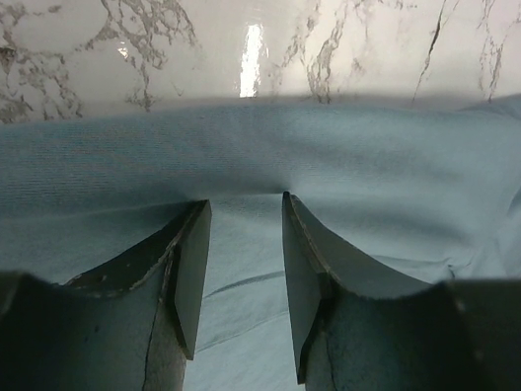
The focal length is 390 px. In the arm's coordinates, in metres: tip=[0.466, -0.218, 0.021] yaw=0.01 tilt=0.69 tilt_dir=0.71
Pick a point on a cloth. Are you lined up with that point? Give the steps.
Cloth: pixel (443, 194)
Going straight down, the gripper lands at: (230, 193)
Offset right in the image ≈ 0.159 m
Offset up in the image ≈ -0.053 m
Image right, in the arm's axes = (cos(yaw), sin(yaw)) = (cos(0.01), sin(0.01)) = (1.000, 0.010)
Image up, in the arm's axes = (-sin(yaw), cos(yaw)) = (-0.010, 1.000)
Move = offset right × image right + offset up × image up = 0.159 × (1.000, 0.010) + (-0.053) × (-0.010, 1.000) = (0.160, -0.051) m
Target = tip + move = (0.466, -0.218) + (0.160, -0.051) = (0.626, -0.269) m
Length of the move = √(0.160² + (-0.051)²) = 0.168 m
Lined up (within 0.02 m)? 0.168 ≥ 0.02, so no
